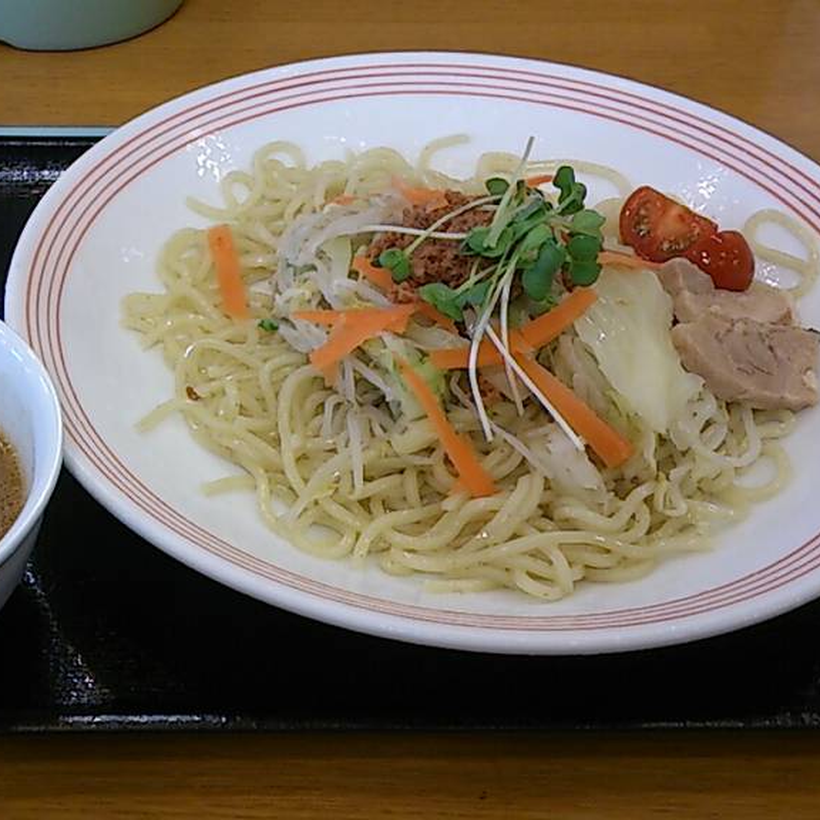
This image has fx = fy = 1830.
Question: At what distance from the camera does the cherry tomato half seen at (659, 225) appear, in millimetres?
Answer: roughly 561 millimetres

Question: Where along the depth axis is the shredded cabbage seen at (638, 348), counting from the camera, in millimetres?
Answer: roughly 516 millimetres

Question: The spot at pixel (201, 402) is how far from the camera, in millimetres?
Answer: roughly 544 millimetres

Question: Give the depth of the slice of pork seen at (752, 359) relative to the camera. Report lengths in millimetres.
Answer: roughly 533 millimetres

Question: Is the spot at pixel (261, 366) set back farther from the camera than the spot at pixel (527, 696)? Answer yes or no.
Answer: yes

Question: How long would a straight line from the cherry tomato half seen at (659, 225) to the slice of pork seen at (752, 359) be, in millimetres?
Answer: roughly 55 millimetres

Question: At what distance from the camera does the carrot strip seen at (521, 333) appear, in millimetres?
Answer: roughly 515 millimetres

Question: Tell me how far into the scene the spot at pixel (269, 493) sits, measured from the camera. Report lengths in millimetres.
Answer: roughly 519 millimetres

